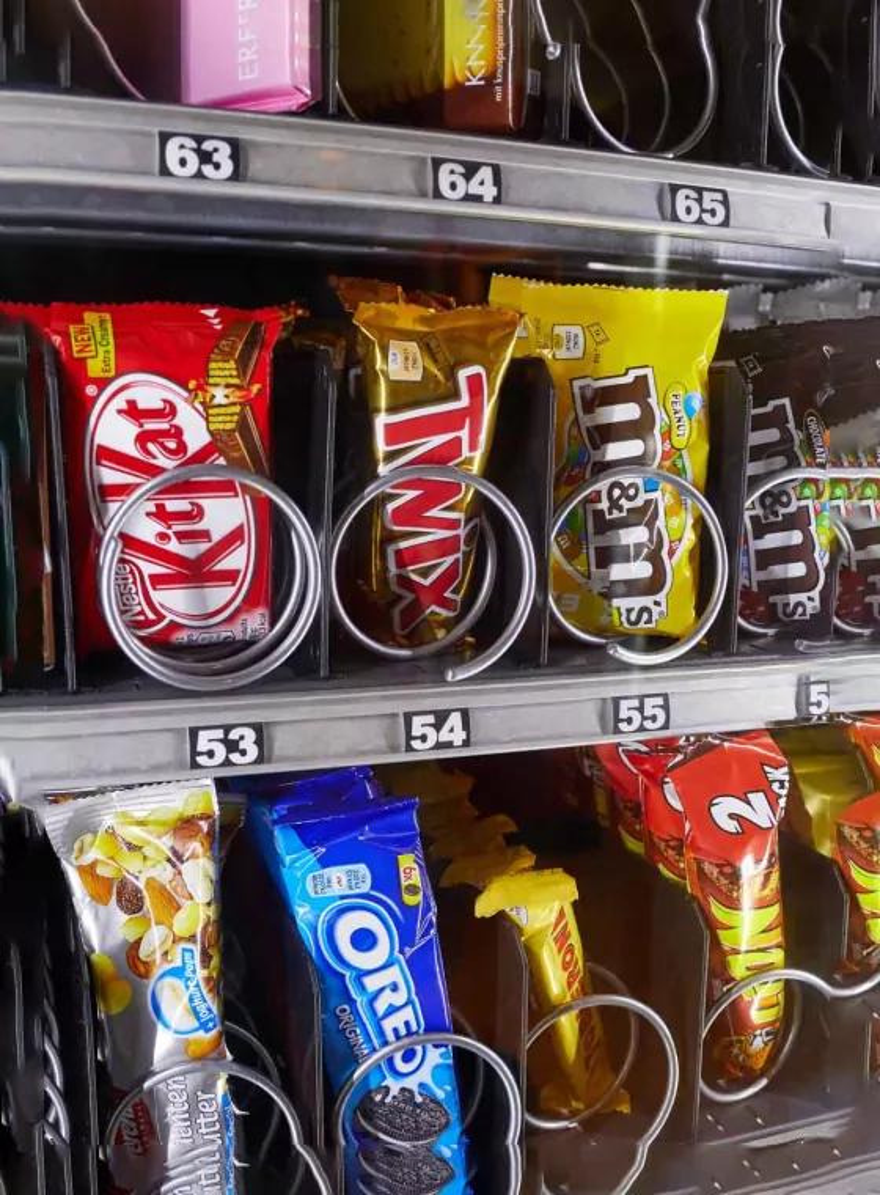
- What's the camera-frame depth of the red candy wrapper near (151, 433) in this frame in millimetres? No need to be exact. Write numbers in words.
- Four hundred sixty-five millimetres
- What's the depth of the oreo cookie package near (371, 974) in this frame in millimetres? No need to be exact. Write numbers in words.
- Five hundred nine millimetres
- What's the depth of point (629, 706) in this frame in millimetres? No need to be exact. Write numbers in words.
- Five hundred one millimetres
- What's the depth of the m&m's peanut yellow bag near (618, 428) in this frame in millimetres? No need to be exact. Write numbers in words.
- Five hundred thirty-four millimetres
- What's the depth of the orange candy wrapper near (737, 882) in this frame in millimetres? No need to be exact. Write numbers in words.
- Five hundred sixty-seven millimetres
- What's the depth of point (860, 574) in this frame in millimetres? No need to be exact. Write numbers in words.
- Five hundred eighty-four millimetres
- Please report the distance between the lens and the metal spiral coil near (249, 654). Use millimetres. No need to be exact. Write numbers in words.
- Four hundred sixty-five millimetres
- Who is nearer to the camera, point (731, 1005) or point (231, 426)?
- Point (231, 426)
